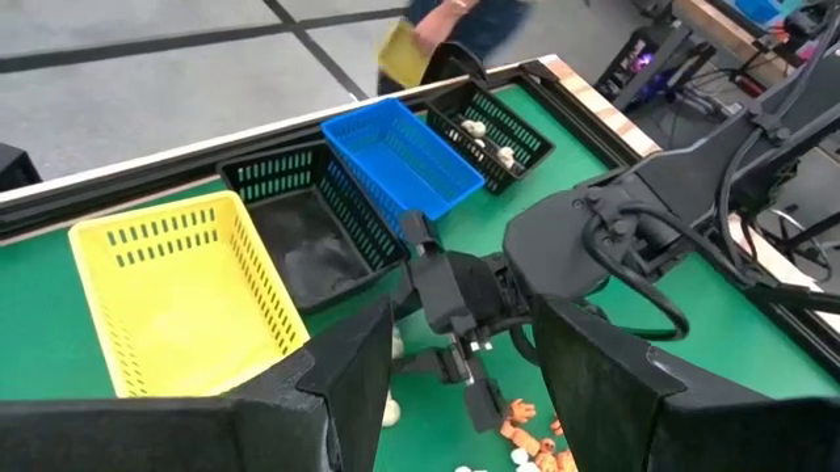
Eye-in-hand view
If the yellow bin near (197, 320) were dragged vertically to the bottom of the photo, would the bottom-left quarter contain it?
[a] no [b] yes
-> b
To tow the yellow bin near (197, 320) toward the nearer side edge of the picture, do you pull it left?
[a] no [b] yes
-> b
